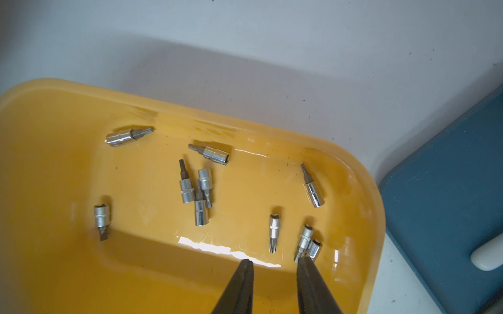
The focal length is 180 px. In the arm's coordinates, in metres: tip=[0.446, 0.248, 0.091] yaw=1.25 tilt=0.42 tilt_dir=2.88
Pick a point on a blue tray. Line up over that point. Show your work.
Blue tray: at (449, 190)
Going straight down, the gripper lands at: (264, 215)
Error right in the picture ≈ 0.170 m
Error up in the picture ≈ 0.024 m
Picture right, in the arm's axes = (cos(yaw), sin(yaw)) = (cos(1.25), sin(1.25)) = (0.315, 0.949)
Picture up, in the arm's axes = (-sin(yaw), cos(yaw)) = (-0.949, 0.315)
Move = error right × picture right + error up × picture up = 0.170 × (0.315, 0.949) + 0.024 × (-0.949, 0.315) = (0.031, 0.169) m
Target = tip + move = (0.446, 0.248) + (0.031, 0.169) = (0.477, 0.417) m
Distance to move = √(0.031² + 0.169²) = 0.172 m
Lined up to begin with (within 0.02 m)? 0.172 ≥ 0.02, so no
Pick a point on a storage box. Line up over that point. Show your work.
Storage box: at (80, 88)
Going straight down, the gripper lands at: (264, 215)
Error right in the picture ≈ -0.109 m
Error up in the picture ≈ 0.089 m
Picture right, in the arm's axes = (cos(yaw), sin(yaw)) = (cos(1.25), sin(1.25)) = (0.315, 0.949)
Picture up, in the arm's axes = (-sin(yaw), cos(yaw)) = (-0.949, 0.315)
Move = error right × picture right + error up × picture up = -0.109 × (0.315, 0.949) + 0.089 × (-0.949, 0.315) = (-0.119, -0.075) m
Target = tip + move = (0.446, 0.248) + (-0.119, -0.075) = (0.327, 0.173) m
Distance to move = √((-0.119)² + (-0.075)²) = 0.141 m
Lined up to begin with (within 0.02 m)? 0.141 ≥ 0.02, so no
